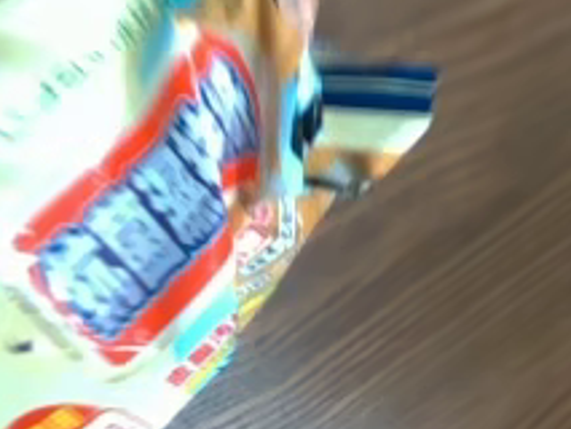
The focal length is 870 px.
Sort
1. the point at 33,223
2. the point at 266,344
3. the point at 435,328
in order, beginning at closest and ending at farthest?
the point at 33,223 → the point at 266,344 → the point at 435,328

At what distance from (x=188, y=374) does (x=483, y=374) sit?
0.139m

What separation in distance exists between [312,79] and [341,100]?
0.80 inches

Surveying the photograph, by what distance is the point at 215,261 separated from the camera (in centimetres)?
21.7

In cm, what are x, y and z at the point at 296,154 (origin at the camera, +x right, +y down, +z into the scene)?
(0.2, -1.4, 20.7)

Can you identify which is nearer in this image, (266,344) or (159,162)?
(159,162)

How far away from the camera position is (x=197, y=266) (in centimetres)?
21.6

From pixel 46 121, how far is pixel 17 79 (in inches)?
0.45

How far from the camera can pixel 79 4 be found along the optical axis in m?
0.195

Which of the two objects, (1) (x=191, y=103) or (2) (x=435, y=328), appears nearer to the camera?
(1) (x=191, y=103)

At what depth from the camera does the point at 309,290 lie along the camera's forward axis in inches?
11.18

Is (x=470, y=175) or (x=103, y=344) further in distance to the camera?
(x=470, y=175)

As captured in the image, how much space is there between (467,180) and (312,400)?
9.1 cm

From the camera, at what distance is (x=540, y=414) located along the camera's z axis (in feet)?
1.115

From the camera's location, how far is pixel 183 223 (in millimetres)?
210

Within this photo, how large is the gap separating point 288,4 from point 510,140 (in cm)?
13.9

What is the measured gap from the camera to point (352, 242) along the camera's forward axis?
286 mm

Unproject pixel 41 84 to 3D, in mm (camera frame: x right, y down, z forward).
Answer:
(-55, -30, 195)

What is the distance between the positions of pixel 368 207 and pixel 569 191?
0.274 ft

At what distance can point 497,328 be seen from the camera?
0.320 meters

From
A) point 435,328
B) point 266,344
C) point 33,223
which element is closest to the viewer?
point 33,223

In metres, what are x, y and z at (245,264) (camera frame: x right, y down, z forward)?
(-0.010, 0.013, 0.222)

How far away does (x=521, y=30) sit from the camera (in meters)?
0.293
